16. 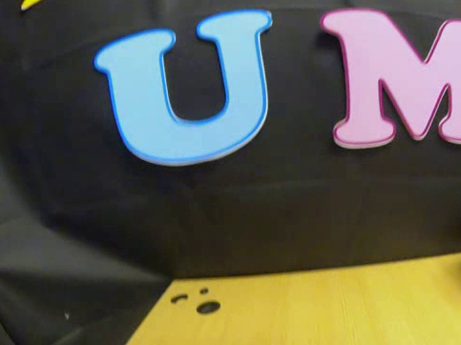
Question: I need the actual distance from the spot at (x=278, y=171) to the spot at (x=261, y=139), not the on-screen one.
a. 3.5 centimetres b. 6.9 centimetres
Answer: b

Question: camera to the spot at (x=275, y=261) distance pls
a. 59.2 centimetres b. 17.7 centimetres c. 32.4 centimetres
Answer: a

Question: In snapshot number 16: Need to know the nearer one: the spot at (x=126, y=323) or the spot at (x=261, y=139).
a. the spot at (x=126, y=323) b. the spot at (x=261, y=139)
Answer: b

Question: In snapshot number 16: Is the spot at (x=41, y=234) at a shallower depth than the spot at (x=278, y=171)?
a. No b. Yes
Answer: a

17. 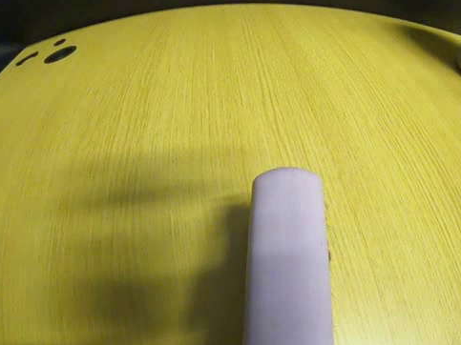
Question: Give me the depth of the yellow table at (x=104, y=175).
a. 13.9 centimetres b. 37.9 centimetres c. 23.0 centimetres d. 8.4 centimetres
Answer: c

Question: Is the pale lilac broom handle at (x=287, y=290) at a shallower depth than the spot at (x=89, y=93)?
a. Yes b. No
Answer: a

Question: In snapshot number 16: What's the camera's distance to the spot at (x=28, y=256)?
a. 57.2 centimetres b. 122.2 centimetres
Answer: a

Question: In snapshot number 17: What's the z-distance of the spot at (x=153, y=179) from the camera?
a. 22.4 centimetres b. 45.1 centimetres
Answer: a

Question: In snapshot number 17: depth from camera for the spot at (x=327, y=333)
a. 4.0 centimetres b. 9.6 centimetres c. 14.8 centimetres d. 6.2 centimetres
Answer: b

